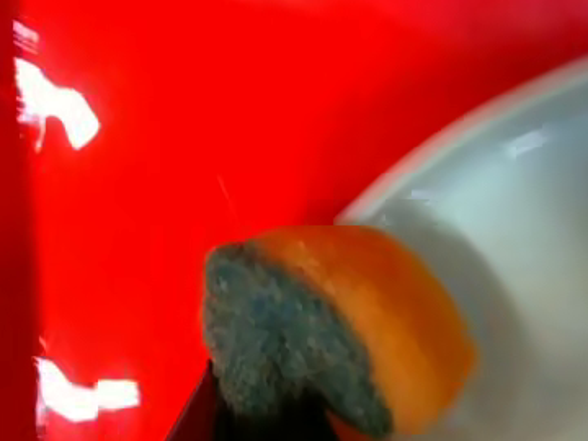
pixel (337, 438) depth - 0.07m.
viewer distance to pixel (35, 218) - 0.12m.
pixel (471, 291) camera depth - 0.12m.
